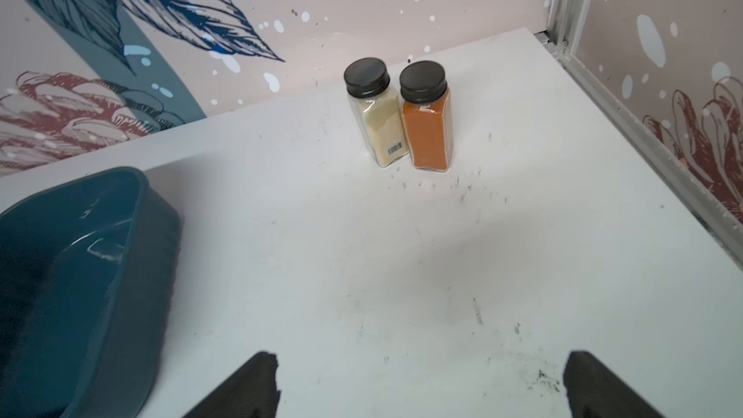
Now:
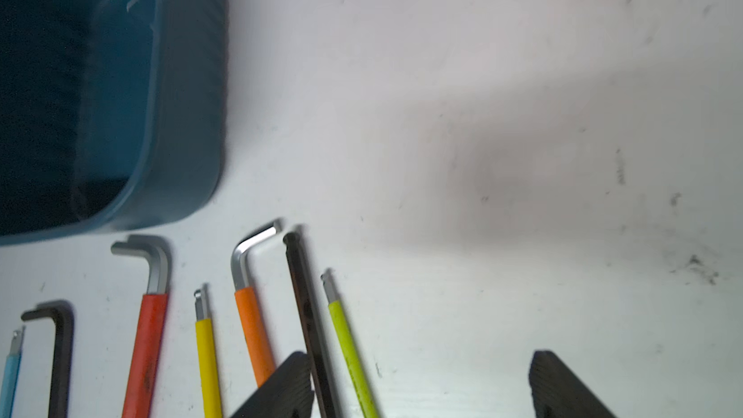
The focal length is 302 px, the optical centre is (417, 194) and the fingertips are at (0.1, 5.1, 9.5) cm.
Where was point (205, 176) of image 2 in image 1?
[136, 392]
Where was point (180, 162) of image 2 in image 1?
[116, 383]
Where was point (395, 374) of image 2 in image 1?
out of view
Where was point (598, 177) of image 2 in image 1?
[463, 322]
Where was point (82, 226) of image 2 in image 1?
out of view
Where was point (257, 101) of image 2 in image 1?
[196, 311]
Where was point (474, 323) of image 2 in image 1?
out of view
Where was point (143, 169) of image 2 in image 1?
[83, 395]
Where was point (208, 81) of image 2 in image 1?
[154, 301]
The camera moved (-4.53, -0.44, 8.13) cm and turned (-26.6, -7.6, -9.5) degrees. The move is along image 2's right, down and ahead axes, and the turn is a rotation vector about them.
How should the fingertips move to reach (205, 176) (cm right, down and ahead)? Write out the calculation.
Match in image 1: (136, 392)
Lens distortion: small, but non-square pixels can throw off triangulation
Depth: about 21.5 cm
Right of the camera = (x - centre x) * depth / focal length = (205 - 417) * 21.5 / 302 = -15.1 cm
Down from the camera = (y - centre y) * depth / focal length = (176 - 194) * 21.5 / 302 = -1.3 cm
From the fingertips = (right, down, depth) - fingertips = (-15.1, -1.3, 21.5) - (0.1, 5.1, 9.5) = (-15.2, -6.4, 12.0) cm
Between the fingers? no
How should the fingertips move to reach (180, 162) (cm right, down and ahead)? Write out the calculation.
Match in image 1: (116, 383)
Lens distortion: small, but non-square pixels can throw off triangulation
Depth: about 19.2 cm
Right of the camera = (x - centre x) * depth / focal length = (180 - 417) * 19.2 / 302 = -15.1 cm
Down from the camera = (y - centre y) * depth / focal length = (162 - 194) * 19.2 / 302 = -2.0 cm
From the fingertips = (right, down, depth) - fingertips = (-15.1, -2.0, 19.2) - (0.1, 5.1, 9.5) = (-15.2, -7.1, 9.7) cm
Between the fingers? no
